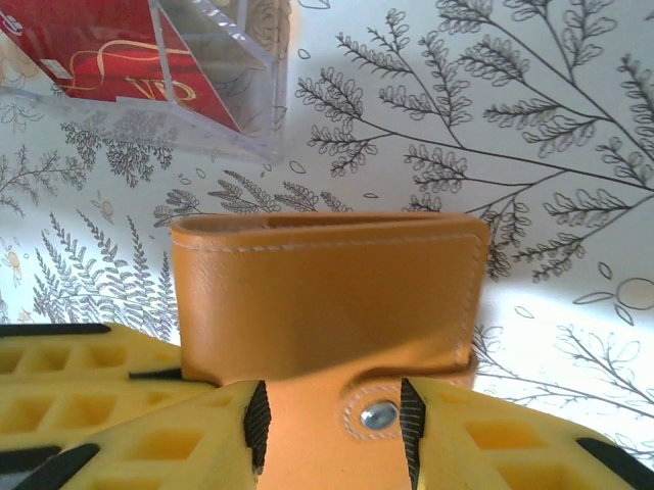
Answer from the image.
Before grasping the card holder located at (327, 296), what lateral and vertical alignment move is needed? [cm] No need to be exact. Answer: 0 cm left, 2 cm up
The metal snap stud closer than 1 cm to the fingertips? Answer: No
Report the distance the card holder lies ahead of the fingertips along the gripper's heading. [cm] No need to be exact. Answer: 1 cm
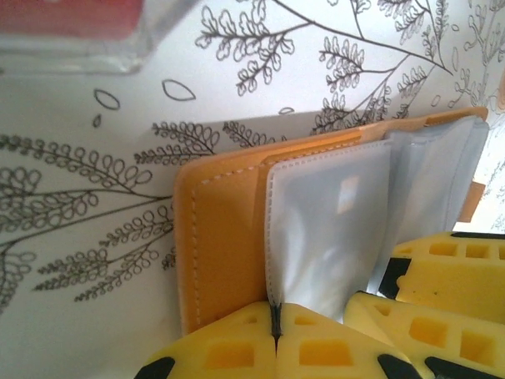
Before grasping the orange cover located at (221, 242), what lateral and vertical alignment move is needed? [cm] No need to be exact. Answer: 1 cm left, 3 cm up
